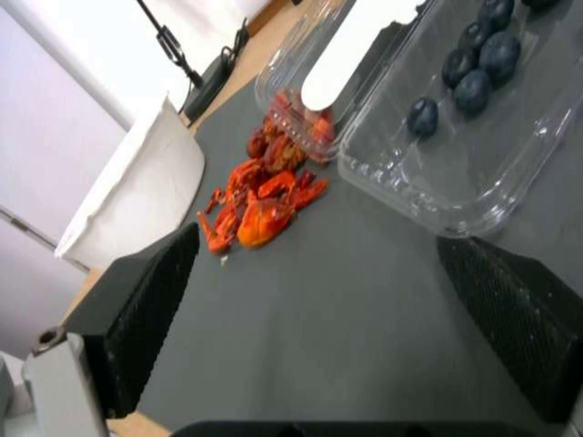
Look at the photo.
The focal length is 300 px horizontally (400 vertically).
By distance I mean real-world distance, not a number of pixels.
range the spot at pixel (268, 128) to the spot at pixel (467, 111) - 164 mm.
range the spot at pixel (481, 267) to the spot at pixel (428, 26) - 141 mm.
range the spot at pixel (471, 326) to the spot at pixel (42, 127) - 1249 mm.
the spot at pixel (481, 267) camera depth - 94 mm.
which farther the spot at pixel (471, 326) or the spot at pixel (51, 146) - The spot at pixel (51, 146).
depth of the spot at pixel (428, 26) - 185 mm.
